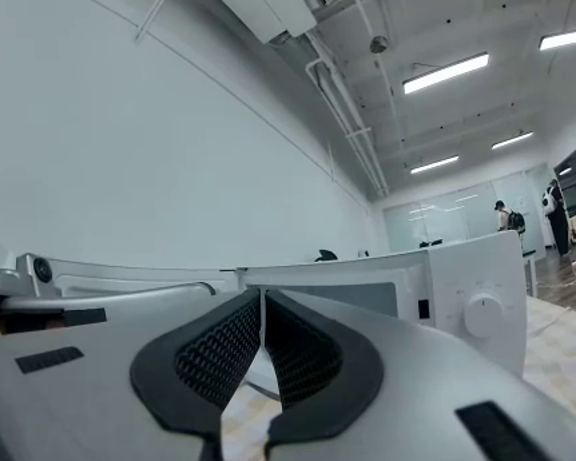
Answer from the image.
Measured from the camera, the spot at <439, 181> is 4.79 m away.
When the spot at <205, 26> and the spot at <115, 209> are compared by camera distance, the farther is the spot at <205, 26>.
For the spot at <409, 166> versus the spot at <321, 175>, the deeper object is the spot at <409, 166>.
